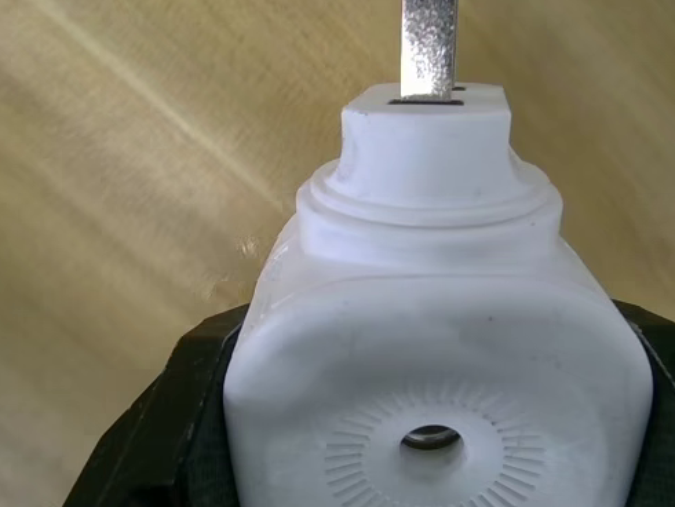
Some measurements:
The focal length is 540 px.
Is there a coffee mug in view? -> No, there is no coffee mug in view.
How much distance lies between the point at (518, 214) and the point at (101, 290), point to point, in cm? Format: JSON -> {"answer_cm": 10.2}
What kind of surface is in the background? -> A light brown, wood-grained surface.
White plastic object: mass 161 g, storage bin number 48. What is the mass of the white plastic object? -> 161 g
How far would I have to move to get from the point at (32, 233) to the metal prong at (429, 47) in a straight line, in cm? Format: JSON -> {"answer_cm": 10.2}
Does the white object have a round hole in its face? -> Yes, there is a round hole in its face.
